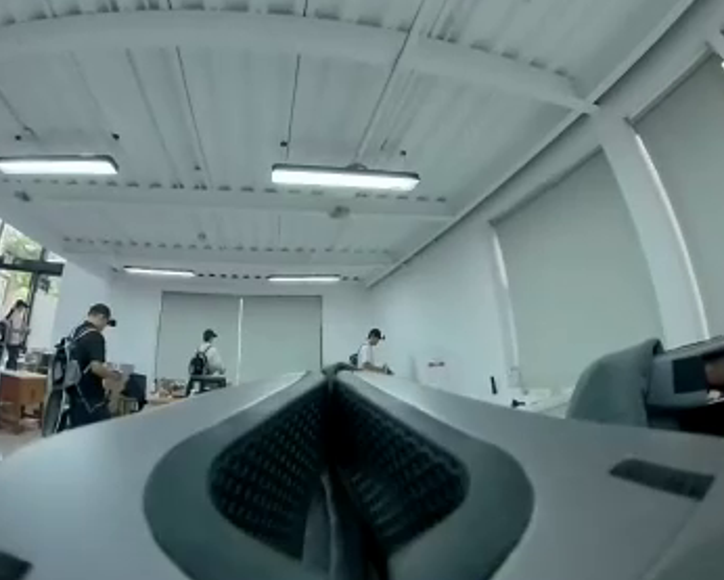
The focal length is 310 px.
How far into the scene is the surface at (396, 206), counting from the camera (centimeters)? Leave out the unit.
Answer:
341.2
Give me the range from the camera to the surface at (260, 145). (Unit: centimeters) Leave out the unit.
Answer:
229.4
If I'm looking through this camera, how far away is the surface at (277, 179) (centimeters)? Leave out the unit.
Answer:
218.7
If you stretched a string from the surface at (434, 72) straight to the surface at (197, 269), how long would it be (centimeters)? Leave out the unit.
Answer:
416.0
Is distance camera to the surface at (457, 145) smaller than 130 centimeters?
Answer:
nope
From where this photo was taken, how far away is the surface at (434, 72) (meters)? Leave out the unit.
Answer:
1.502
